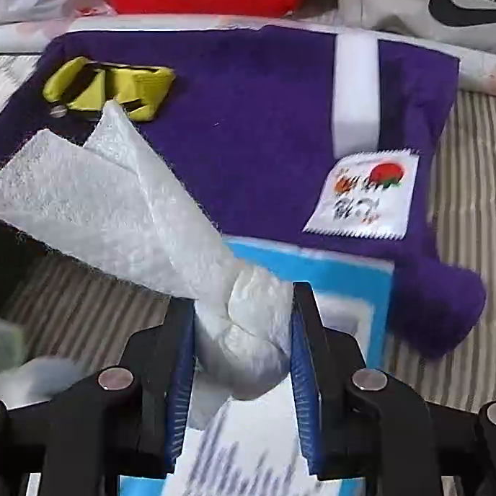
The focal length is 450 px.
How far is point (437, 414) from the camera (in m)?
0.068
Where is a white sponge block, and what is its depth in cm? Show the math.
Position in the image: (356, 94)
Opposite edges: (332, 93), (378, 93)
Span in the image = 378 − 332 = 46 px
Real span ≈ 3.0 cm
Depth = focal length × real span ÷ span in the image = 450 × 3.0 ÷ 46 = 29.3 cm
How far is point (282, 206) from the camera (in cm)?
29.1
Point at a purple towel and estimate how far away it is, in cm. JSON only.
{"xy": [254, 139], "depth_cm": 33.3}
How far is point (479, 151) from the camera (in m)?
0.314
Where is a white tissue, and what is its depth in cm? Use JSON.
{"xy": [132, 211], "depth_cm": 10.8}
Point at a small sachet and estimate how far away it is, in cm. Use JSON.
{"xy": [364, 196], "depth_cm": 26.7}
